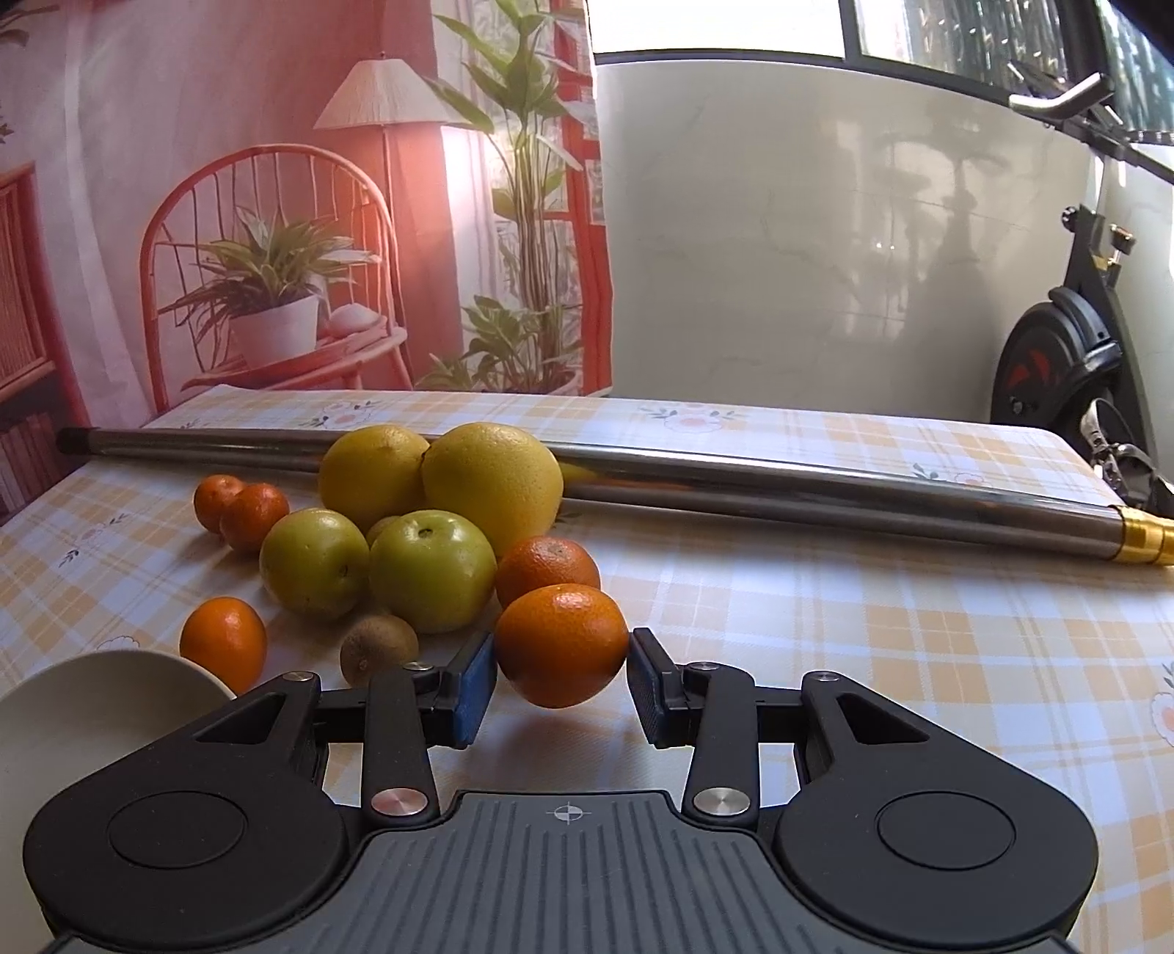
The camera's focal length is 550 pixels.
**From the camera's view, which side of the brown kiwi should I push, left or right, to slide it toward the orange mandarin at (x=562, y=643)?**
Left.

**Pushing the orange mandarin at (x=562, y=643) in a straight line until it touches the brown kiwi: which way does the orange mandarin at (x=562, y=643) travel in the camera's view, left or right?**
Left.

